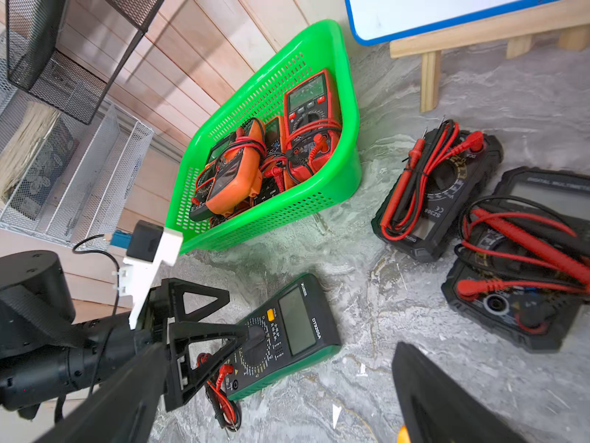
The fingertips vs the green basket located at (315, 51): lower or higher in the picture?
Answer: lower
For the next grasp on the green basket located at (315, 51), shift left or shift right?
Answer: right
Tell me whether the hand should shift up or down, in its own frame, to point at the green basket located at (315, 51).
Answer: up
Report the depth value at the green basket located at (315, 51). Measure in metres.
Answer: 0.369
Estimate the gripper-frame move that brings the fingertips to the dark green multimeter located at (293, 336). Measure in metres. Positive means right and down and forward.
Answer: [0.012, 0.148, 0.133]
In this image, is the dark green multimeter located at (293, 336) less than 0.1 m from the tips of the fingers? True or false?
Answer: false
